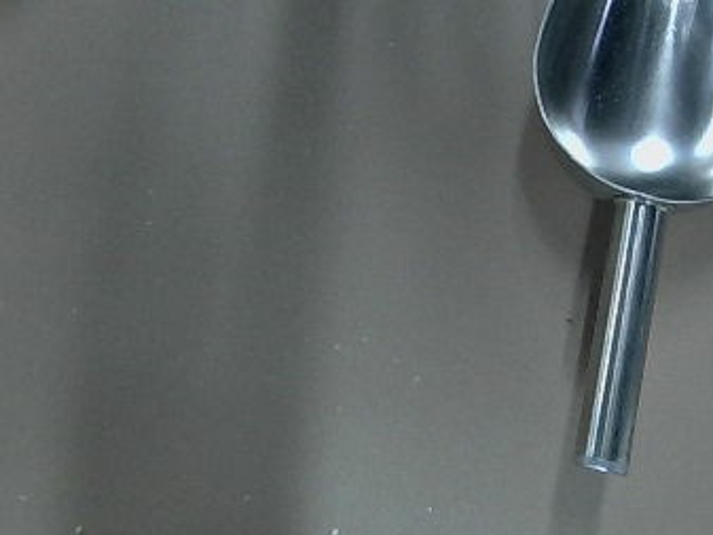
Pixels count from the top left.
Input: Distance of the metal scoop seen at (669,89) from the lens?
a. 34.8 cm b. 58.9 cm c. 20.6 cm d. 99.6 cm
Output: a
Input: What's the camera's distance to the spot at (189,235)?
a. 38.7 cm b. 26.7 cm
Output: a
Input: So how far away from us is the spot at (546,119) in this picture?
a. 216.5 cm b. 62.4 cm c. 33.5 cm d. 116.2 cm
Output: c
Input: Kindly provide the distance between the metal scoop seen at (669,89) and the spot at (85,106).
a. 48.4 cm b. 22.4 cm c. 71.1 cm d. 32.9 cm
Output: b
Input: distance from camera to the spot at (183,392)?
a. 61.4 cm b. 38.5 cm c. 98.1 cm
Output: b
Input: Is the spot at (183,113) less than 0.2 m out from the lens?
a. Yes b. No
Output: b
